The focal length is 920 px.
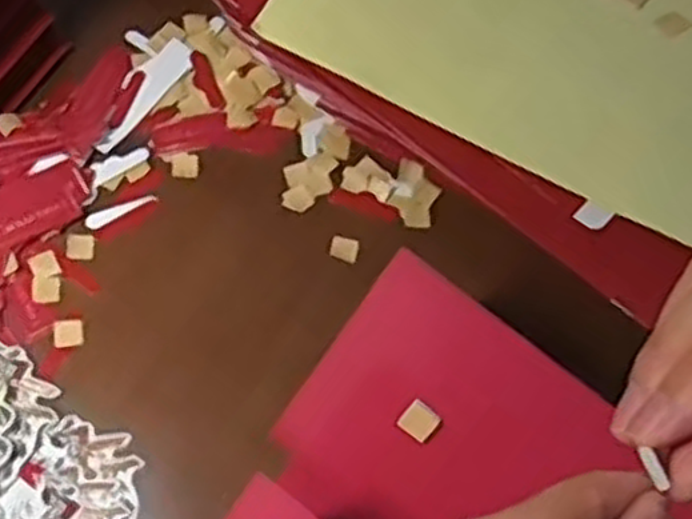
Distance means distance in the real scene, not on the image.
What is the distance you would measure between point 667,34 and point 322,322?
0.186 m

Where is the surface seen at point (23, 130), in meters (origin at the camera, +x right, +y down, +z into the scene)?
(-0.128, -0.052, 0.359)

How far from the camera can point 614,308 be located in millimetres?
334

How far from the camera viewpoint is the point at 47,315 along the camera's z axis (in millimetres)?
339

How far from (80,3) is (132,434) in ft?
0.632

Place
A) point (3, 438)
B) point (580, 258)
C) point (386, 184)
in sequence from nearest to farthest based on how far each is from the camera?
point (3, 438), point (580, 258), point (386, 184)

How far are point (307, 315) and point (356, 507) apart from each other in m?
0.078

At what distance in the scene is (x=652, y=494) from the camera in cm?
20.3

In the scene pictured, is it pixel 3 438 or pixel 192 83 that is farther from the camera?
pixel 192 83

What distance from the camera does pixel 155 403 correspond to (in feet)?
1.091

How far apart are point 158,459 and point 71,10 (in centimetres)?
19.9

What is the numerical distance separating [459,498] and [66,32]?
0.250 m

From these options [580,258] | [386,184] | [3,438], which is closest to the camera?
[3,438]

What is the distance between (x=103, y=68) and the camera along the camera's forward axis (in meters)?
0.383

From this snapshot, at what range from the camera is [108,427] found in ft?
1.067

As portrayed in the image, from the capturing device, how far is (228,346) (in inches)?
13.61

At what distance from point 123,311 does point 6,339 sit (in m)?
0.044

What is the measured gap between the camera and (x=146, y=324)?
344 mm

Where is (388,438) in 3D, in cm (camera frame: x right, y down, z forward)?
(1.4, 5.9, 30.6)

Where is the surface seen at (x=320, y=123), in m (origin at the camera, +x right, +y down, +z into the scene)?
(-0.011, -0.056, 0.381)

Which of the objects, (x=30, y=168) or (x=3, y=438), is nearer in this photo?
(x=3, y=438)

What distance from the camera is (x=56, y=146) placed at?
0.360 m
